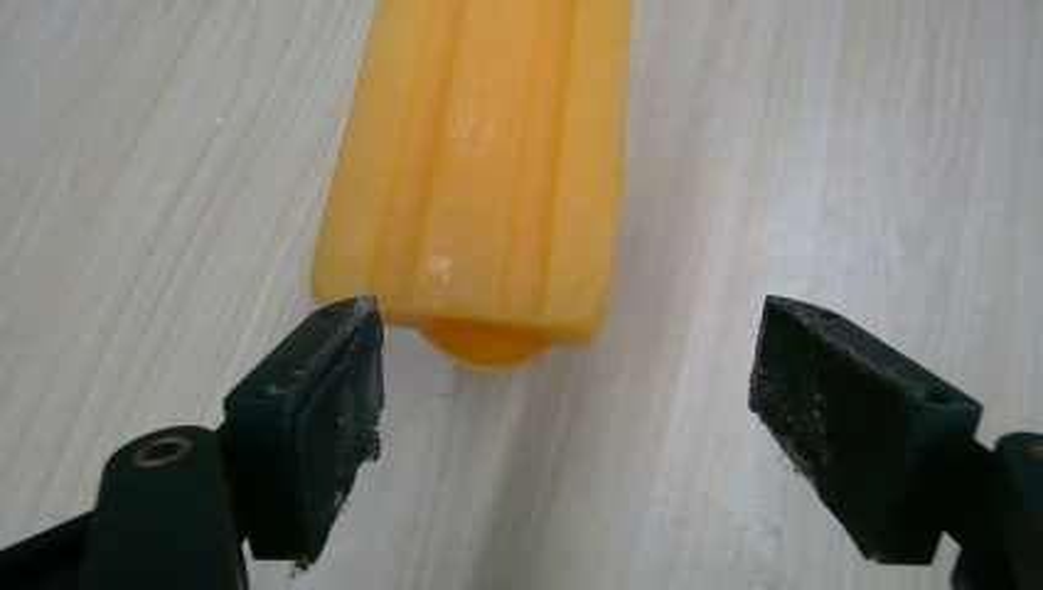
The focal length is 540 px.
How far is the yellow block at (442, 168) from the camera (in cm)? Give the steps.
Actual size ≈ 7.0 cm
Edge pixels: (340, 155), (621, 192)
Apparent size = √((621 − 340)² + (192 − 155)²) = 283 px
Depth = focal length × actual size / apparent size = 540 × 7.0 / 283 = 13.4 cm
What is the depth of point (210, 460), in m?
0.061
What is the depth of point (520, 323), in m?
0.121
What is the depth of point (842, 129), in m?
0.222
